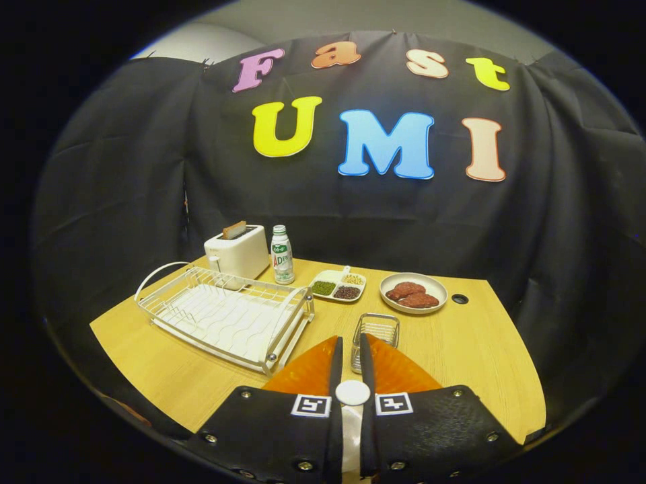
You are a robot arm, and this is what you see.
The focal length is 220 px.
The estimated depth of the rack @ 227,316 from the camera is 485 mm.
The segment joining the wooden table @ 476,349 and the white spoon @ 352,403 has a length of 454 mm.
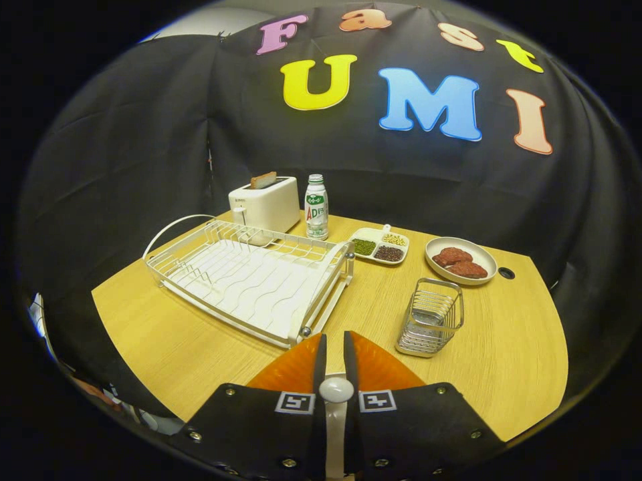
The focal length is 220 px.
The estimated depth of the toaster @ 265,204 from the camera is 517 mm.
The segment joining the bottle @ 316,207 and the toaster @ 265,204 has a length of 128 mm.
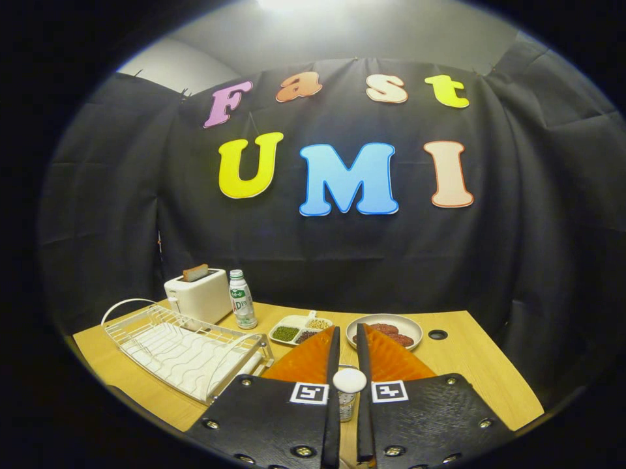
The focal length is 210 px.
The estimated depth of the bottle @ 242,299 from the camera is 542 mm.
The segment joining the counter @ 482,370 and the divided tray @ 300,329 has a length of 483 mm.
